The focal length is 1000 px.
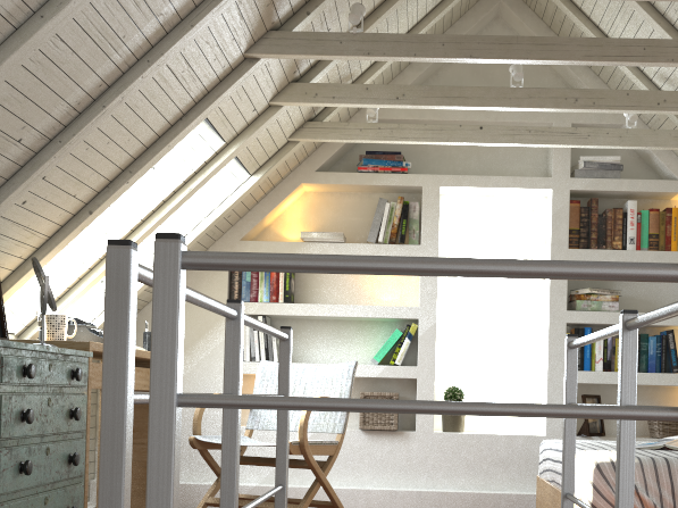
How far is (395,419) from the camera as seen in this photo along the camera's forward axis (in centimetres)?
524

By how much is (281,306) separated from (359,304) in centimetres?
46

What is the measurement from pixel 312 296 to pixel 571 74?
185 centimetres

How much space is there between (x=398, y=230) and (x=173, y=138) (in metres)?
1.92

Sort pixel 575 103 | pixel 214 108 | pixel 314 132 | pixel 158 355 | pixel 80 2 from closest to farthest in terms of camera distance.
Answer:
1. pixel 158 355
2. pixel 80 2
3. pixel 214 108
4. pixel 575 103
5. pixel 314 132

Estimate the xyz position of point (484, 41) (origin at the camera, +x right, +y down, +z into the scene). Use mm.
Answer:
(533, -767, 3744)

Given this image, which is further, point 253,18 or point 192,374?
point 192,374

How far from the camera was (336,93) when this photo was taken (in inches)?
173

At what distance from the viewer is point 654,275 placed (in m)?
1.17

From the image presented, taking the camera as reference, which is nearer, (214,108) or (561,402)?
(214,108)

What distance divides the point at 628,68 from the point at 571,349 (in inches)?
103

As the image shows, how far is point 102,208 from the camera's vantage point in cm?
386

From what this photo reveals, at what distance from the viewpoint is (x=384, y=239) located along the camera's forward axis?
17.9 ft

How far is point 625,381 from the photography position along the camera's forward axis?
6.44 feet

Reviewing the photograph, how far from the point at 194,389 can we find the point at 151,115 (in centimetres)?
213

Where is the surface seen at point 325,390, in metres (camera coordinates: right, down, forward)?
(-0.06, 0.60, 4.40)

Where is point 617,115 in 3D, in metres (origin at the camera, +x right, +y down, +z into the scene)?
(1.50, -0.74, 5.42)

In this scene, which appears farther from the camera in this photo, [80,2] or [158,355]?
[80,2]

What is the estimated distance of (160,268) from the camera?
1216mm

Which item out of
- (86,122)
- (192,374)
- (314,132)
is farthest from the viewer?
(192,374)

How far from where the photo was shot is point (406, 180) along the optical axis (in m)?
5.47

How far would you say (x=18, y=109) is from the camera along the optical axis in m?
2.96

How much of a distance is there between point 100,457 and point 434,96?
3306 millimetres
